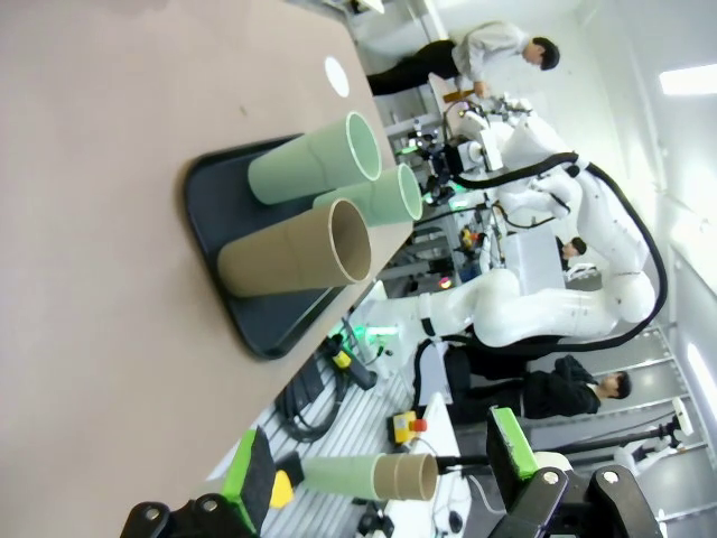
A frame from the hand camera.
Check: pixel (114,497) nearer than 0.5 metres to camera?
yes
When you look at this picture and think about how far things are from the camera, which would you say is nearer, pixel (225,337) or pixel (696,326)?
pixel (225,337)
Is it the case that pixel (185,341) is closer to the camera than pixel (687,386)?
yes
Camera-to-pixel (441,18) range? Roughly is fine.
3.5 metres
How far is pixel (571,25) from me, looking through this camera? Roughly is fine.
3.3 metres
